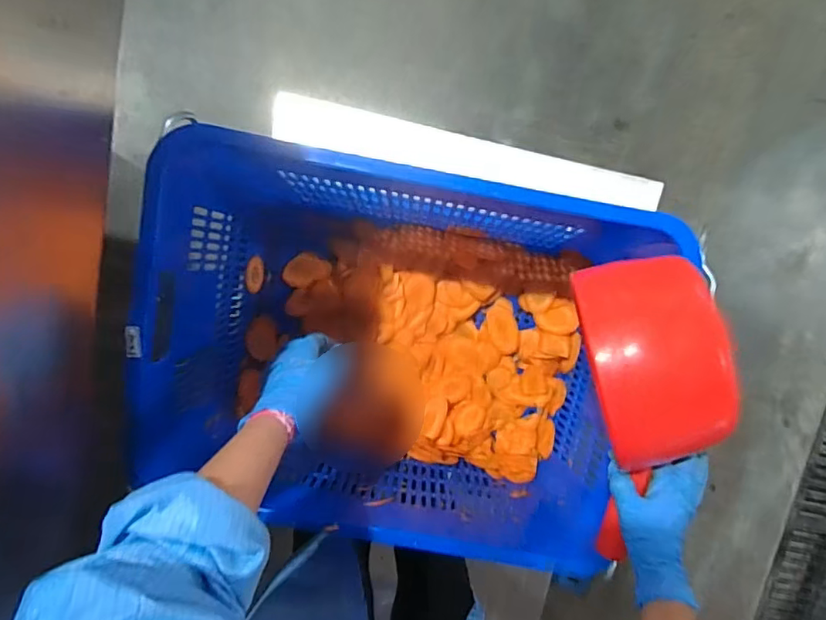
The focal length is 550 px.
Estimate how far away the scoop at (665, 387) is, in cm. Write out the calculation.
Edge pixels: (587, 268), (643, 492)
Physical size ≈ 21.2 cm
Size in the image = √((643 − 587)² + (492 − 268)²) = 231 px
Distance = focal length × physical size ÷ size in the image = 550 × 21.2 ÷ 231 = 50.5 cm
